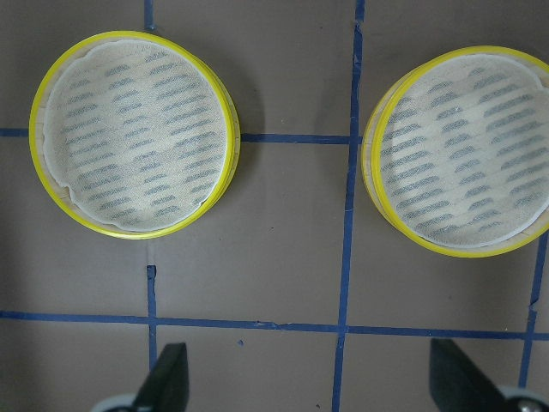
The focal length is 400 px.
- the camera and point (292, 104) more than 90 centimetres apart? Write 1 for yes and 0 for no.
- 0
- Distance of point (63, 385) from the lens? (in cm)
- about 53.5 centimetres
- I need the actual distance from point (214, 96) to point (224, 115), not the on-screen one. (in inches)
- about 1.7 inches
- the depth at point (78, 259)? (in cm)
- about 50.6 centimetres
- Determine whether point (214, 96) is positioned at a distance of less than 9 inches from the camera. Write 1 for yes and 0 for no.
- 0
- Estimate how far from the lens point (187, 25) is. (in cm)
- about 45.6 centimetres
